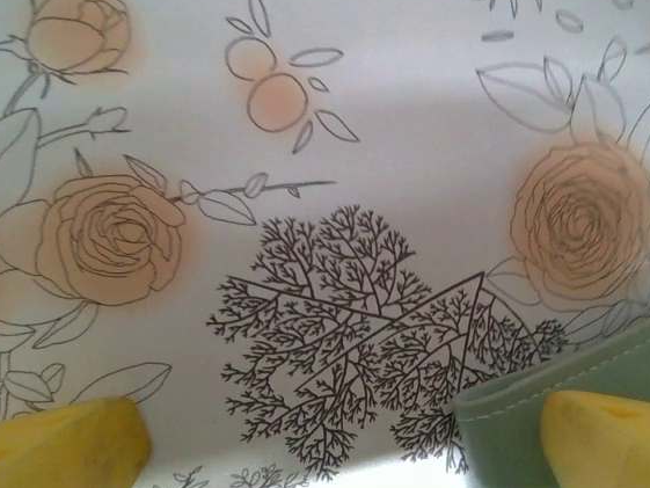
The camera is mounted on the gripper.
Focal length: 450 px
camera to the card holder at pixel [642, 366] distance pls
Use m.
0.097
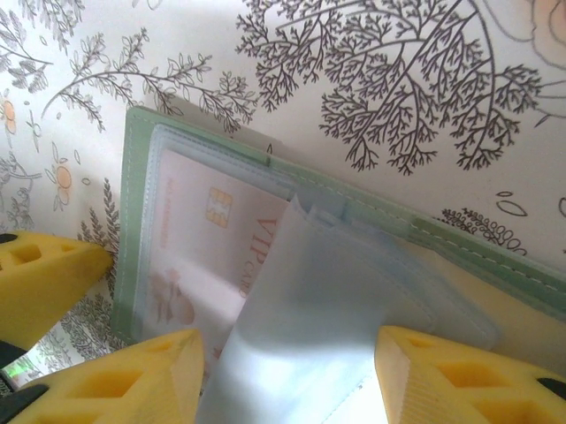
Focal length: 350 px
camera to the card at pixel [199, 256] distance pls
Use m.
0.118
